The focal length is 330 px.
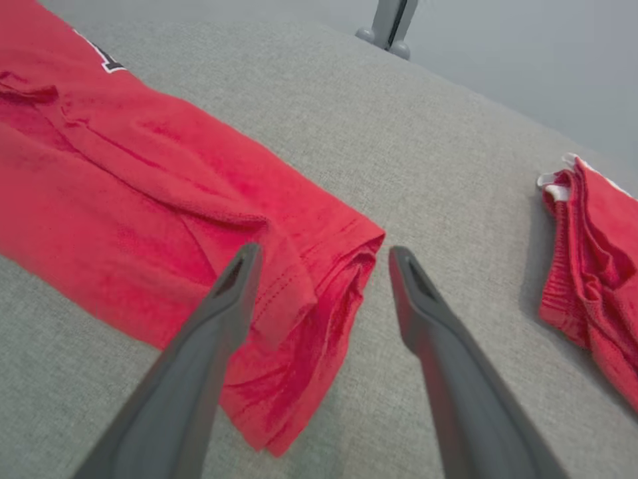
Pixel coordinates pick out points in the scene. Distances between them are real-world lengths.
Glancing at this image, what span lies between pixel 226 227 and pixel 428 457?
0.152m

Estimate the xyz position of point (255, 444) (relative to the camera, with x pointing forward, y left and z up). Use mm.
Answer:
(144, 28, -90)

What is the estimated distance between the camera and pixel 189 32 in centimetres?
28.1

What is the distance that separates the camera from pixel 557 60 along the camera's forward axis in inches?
19.45

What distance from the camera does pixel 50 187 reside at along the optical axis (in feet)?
0.590

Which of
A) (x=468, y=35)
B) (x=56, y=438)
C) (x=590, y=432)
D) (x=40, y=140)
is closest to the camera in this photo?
(x=56, y=438)

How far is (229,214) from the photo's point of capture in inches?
6.52

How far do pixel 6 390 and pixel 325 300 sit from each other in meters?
0.151

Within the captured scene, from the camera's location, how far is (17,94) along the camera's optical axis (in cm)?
20.2

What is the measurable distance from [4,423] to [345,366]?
0.155m

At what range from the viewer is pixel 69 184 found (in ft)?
0.590

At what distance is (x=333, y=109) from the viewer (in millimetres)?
259

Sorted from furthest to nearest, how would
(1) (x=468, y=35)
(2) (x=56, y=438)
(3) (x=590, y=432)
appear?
(1) (x=468, y=35)
(3) (x=590, y=432)
(2) (x=56, y=438)

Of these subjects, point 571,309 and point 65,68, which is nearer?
point 571,309

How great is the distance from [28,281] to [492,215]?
11.23 inches

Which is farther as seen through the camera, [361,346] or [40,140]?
[40,140]

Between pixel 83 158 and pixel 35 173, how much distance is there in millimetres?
26

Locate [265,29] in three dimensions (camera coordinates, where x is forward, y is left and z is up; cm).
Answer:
(31.2, 5.2, 20.3)

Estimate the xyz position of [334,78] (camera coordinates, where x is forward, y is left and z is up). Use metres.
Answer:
(0.285, -0.013, 0.142)

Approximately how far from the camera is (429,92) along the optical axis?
0.311 metres

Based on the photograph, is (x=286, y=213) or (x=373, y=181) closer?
(x=286, y=213)

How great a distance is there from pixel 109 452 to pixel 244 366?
10.2 centimetres

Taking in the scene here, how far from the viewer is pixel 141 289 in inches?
6.40
